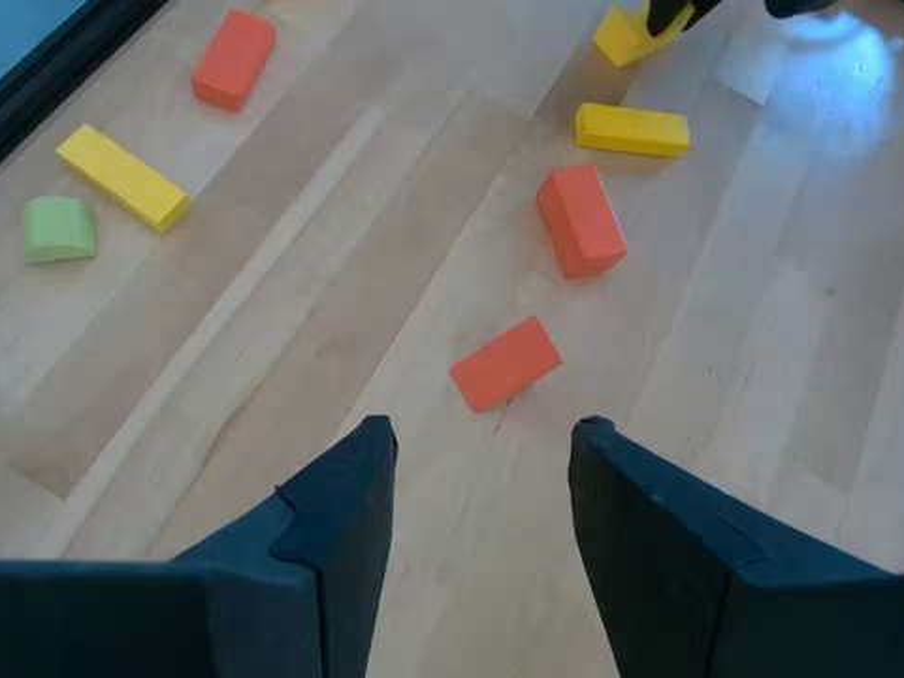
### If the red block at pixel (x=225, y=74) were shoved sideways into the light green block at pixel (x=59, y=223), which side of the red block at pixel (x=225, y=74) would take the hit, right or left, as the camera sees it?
left

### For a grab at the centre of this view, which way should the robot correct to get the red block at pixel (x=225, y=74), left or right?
left

